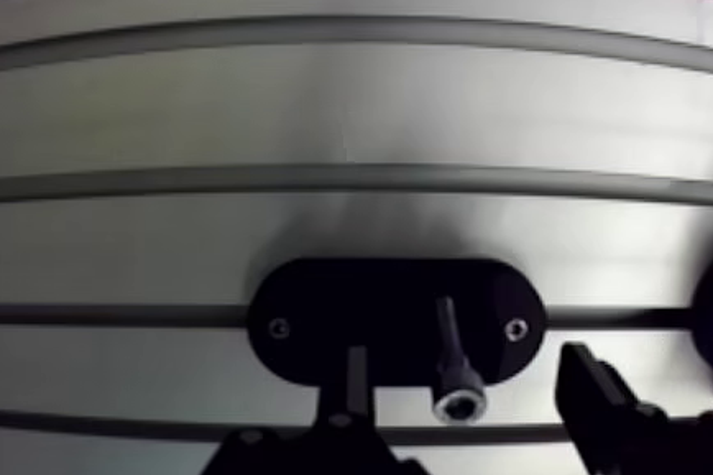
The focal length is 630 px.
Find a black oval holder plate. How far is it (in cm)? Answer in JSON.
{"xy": [332, 304], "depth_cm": 21.3}
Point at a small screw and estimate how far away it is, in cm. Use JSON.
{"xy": [516, 327], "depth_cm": 21.5}
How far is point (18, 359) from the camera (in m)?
0.233
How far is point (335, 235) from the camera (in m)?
0.215
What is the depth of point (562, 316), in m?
0.230
